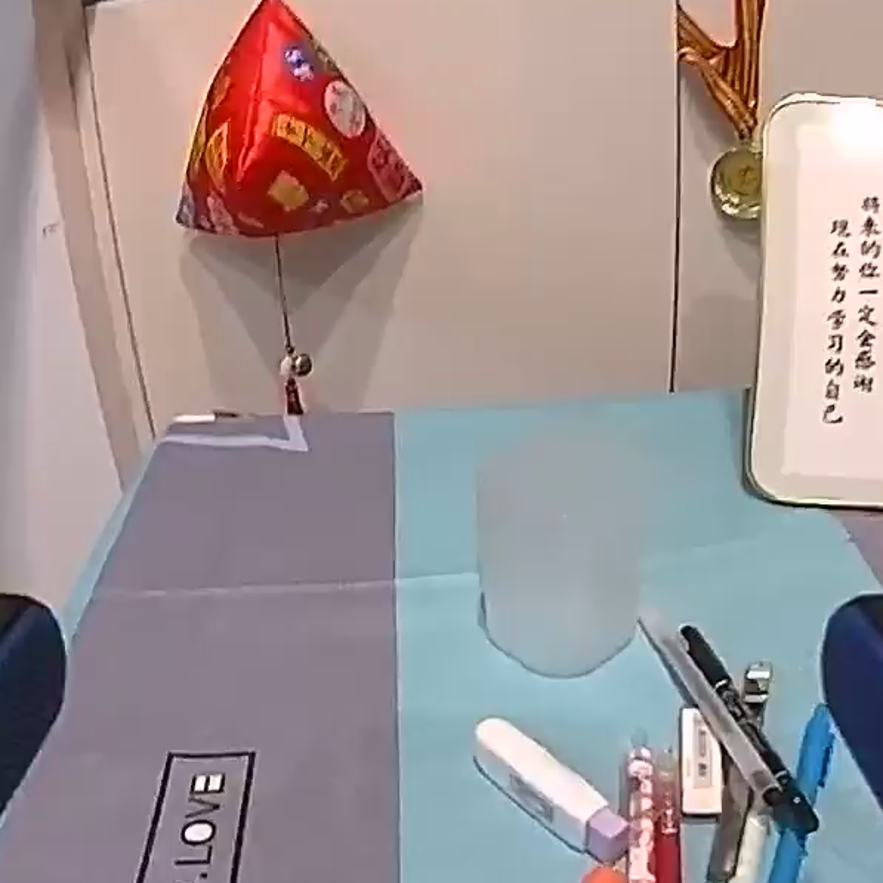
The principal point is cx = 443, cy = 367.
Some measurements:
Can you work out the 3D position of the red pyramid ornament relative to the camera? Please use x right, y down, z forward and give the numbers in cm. -12.0, -14.0, 63.7
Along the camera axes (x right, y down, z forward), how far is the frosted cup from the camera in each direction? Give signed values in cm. 4.3, 6.5, 36.8
